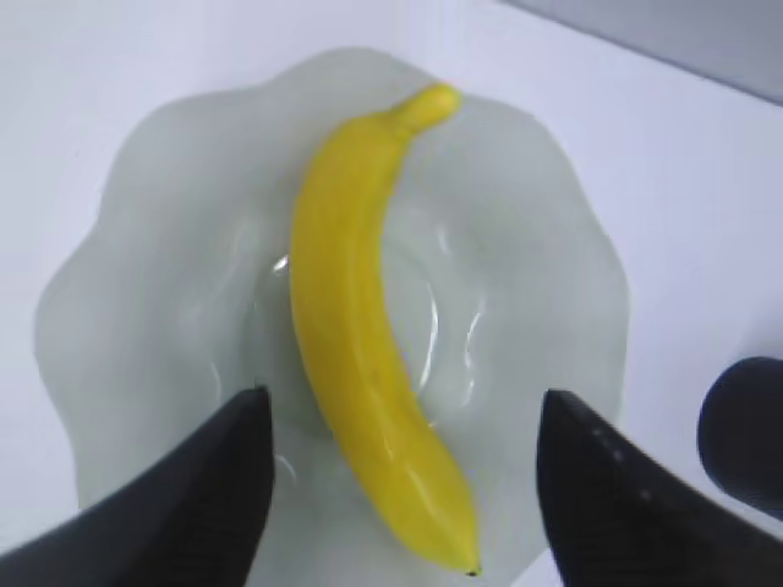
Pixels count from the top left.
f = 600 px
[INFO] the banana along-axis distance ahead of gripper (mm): 117
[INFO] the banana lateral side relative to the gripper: left
